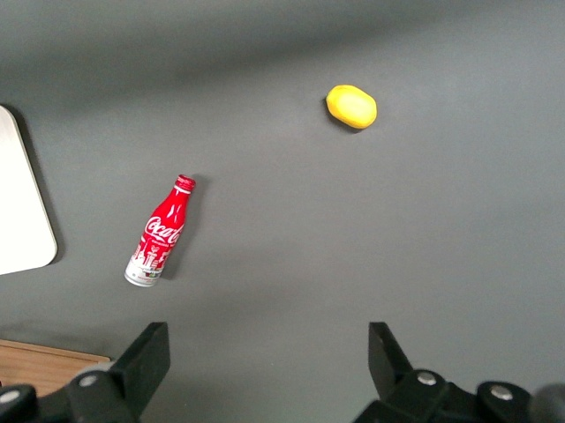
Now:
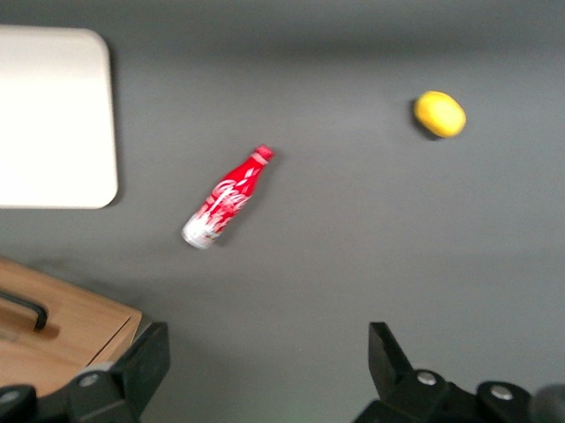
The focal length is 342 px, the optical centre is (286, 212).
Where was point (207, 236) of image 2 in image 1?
[146, 275]
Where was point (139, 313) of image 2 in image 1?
[107, 359]
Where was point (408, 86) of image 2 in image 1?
[315, 85]
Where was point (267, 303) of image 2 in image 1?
[228, 326]
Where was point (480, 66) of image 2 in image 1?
[384, 49]
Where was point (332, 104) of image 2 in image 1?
[243, 119]
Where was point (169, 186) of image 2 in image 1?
[105, 232]
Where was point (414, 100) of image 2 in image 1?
[324, 97]
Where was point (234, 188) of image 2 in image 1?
[162, 223]
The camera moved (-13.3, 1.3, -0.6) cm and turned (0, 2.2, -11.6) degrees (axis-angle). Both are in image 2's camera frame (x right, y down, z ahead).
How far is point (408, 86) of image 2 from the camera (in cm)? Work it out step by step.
In image 1: (315, 85)
Lens distortion: small
With the camera's turn undone = (315, 85) rotated by (0, -2.2, 11.6) degrees = (327, 93)
Shift in x = 327 - 408 = -81 px
Pixels from centre = 327 - 286 = 41 px
Depth = (focal length * move right - pixels from centre * move ahead) / shift = (342 * (-13.3) - 41 * (-0.6)) / (-81) = (-4548.6 - (-24.6)) / (-81) = -4524 / (-81) = 55.9 cm
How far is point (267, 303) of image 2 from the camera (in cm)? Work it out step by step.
In image 1: (228, 326)
Lens distortion: small
With the camera's turn undone = (228, 326) rotated by (0, -2.2, 11.6) degrees = (192, 312)
Shift in x = 192 - 267 = -75 px
Pixels from centre = 192 - 286 = -94 px
Depth = (focal length * move right - pixels from centre * move ahead) / shift = (342 * (-13.3) - (-94) * (-0.6)) / (-75) = (-4548.6 - 56.4) / (-75) = -4605 / (-75) = 61.4 cm
